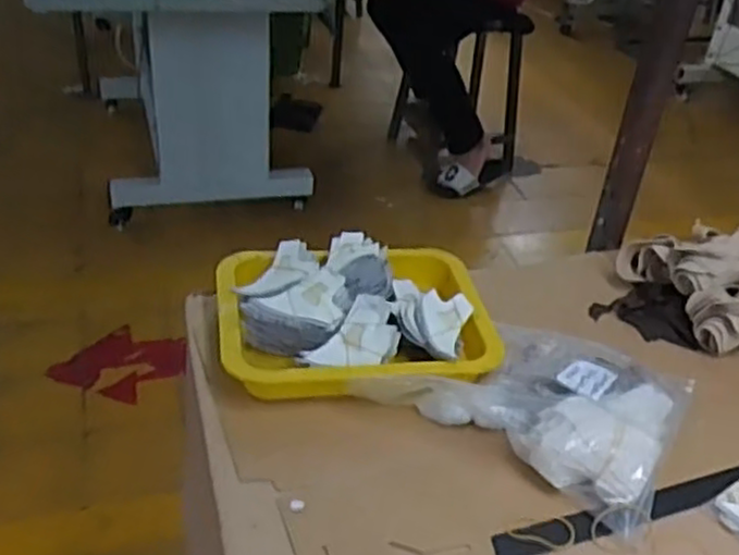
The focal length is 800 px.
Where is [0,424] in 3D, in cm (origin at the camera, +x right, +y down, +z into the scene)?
(-64.6, 25.9, 141.7)

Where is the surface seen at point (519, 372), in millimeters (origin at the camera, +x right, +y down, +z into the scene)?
(133, 84, 703)

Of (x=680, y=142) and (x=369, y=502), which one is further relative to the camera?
(x=680, y=142)

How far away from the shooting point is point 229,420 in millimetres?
666

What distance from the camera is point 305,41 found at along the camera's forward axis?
8.797 feet

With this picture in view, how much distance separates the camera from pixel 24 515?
1.341 metres

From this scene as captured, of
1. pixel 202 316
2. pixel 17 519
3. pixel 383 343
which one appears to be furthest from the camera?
pixel 17 519

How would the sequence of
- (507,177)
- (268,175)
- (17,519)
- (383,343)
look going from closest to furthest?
(383,343), (17,519), (268,175), (507,177)

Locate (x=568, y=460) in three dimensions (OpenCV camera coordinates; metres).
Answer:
(0.156, 0.144, 0.621)

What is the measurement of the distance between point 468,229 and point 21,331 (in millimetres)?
1140

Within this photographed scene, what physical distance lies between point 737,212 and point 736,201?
0.076m

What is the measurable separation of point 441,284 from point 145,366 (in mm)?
970

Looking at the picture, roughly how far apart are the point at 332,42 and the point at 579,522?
2265 millimetres

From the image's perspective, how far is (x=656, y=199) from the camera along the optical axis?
2.169 metres

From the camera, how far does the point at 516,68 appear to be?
2277 millimetres

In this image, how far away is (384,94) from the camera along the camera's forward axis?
2.804 m

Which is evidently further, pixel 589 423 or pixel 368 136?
pixel 368 136

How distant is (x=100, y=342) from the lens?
1.634 meters

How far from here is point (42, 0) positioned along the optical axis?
1538 mm

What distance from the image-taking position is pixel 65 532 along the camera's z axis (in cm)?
134.3

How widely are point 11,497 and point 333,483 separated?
93.8cm

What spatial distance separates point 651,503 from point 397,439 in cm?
20.9

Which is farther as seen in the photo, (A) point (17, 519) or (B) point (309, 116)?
(B) point (309, 116)
